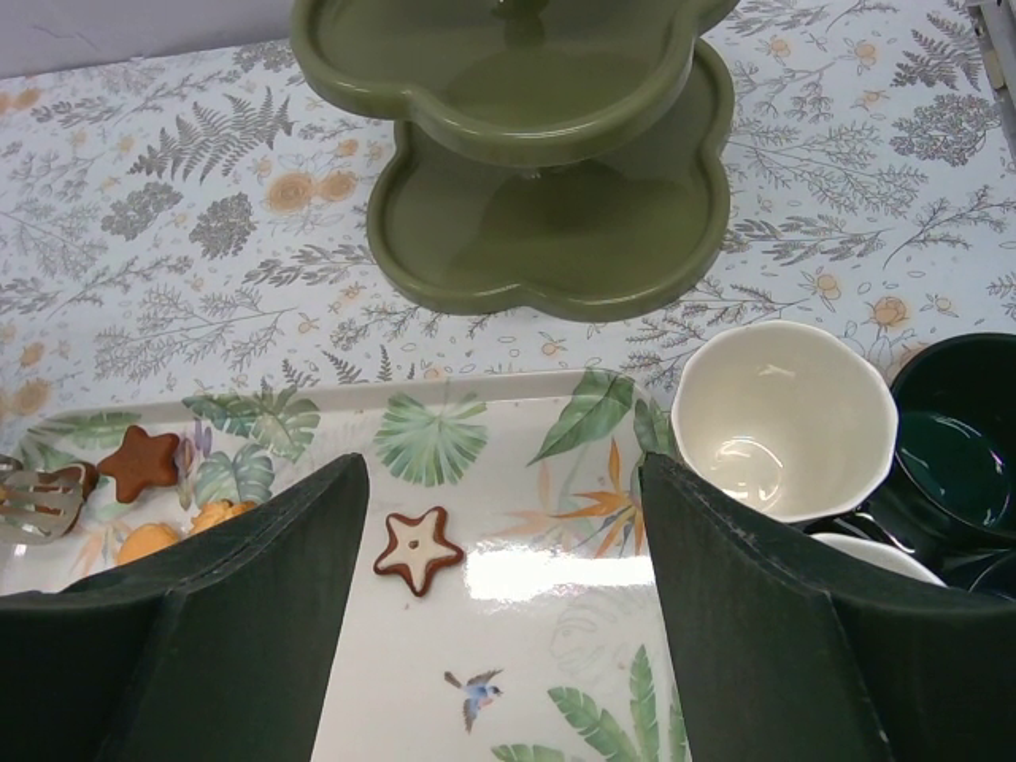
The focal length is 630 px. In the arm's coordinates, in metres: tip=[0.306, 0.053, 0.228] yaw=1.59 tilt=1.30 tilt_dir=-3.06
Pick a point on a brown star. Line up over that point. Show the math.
Brown star: at (143, 464)
Where the gripper would land: (586, 577)
Gap right in the image ≈ -0.279 m
Gap up in the image ≈ 0.072 m
Image right, in the arm's axes = (cos(yaw), sin(yaw)) = (cos(1.59), sin(1.59)) = (-0.019, 1.000)
Image up, in the arm's axes = (-sin(yaw), cos(yaw)) = (-1.000, -0.019)
Move = gap right × image right + gap up × image up = -0.279 × (-0.019, 1.000) + 0.072 × (-1.000, -0.019) = (-0.067, -0.280) m
New position = tip + move = (0.306, 0.053) + (-0.067, -0.280) = (0.239, -0.227) m
Distance to move = √((-0.067)² + (-0.280)²) = 0.288 m
Lined up before moving (within 0.02 m)? 0.288 ≥ 0.02, so no
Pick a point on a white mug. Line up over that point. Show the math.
White mug: at (785, 416)
Where the gripper would land: (586, 577)
Gap right in the image ≈ 0.096 m
Gap up in the image ≈ 0.057 m
Image right, in the arm's axes = (cos(yaw), sin(yaw)) = (cos(1.59), sin(1.59)) = (-0.019, 1.000)
Image up, in the arm's axes = (-sin(yaw), cos(yaw)) = (-1.000, -0.019)
Move = gap right × image right + gap up × image up = 0.096 × (-0.019, 1.000) + 0.057 × (-1.000, -0.019) = (-0.059, 0.095) m
New position = tip + move = (0.306, 0.053) + (-0.059, 0.095) = (0.247, 0.148) m
Distance to move = √((-0.059)² + 0.095²) = 0.112 m
Lined up before moving (within 0.02 m)? 0.112 ≥ 0.02, so no
